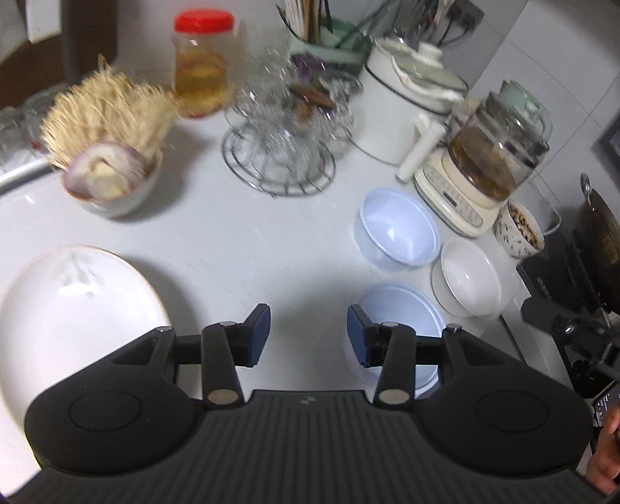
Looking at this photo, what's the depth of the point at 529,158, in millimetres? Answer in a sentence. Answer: From where the picture was taken, the point at 529,158 is about 357 mm away.
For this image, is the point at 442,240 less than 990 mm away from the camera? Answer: Yes.
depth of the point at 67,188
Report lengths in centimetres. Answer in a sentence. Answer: The range from the camera to the point at 67,188 is 20.0 cm.
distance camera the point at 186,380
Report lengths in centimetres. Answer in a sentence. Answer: Seen from the camera, the point at 186,380 lies at a depth of 21.3 cm.
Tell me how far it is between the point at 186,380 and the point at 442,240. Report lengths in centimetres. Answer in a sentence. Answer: The point at 186,380 and the point at 442,240 sit about 40.2 cm from each other.
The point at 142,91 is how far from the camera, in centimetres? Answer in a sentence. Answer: Seen from the camera, the point at 142,91 lies at a depth of 25.9 cm.
